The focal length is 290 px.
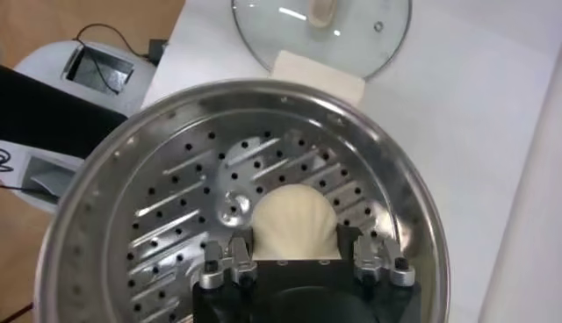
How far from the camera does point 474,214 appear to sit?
1.483 ft

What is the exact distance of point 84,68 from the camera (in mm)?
949

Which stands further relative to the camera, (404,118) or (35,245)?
(35,245)

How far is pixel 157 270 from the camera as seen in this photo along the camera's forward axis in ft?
0.888

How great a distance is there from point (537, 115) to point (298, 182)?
0.454m

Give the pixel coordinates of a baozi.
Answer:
[294, 219]

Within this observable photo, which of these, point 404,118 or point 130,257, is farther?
point 404,118

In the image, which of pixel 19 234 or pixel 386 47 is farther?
pixel 19 234

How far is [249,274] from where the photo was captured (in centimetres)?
14.7

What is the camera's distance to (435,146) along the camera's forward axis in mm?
453

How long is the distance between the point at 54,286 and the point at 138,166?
0.113 meters

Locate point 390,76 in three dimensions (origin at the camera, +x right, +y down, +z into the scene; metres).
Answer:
(0.168, -0.141, 0.452)

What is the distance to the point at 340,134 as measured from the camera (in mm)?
260

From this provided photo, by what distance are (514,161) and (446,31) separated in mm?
236

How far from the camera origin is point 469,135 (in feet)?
1.502

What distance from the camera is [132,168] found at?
26.7 centimetres

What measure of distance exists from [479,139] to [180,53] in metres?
0.486

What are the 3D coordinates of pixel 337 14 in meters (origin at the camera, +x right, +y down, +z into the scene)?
(0.084, -0.236, 0.446)
